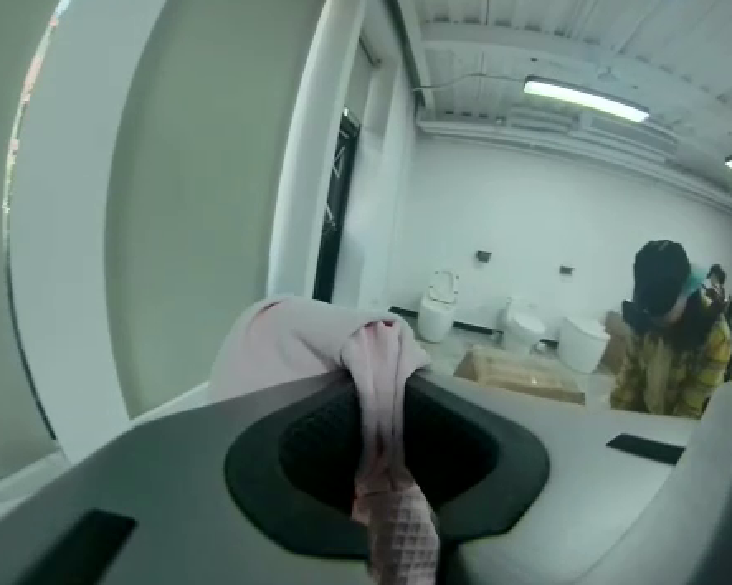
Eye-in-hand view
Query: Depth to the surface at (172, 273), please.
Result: About 0.76 m.
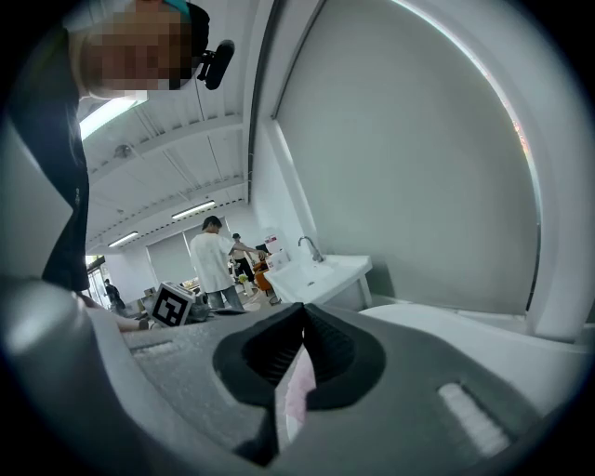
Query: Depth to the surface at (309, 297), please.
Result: About 0.65 m.
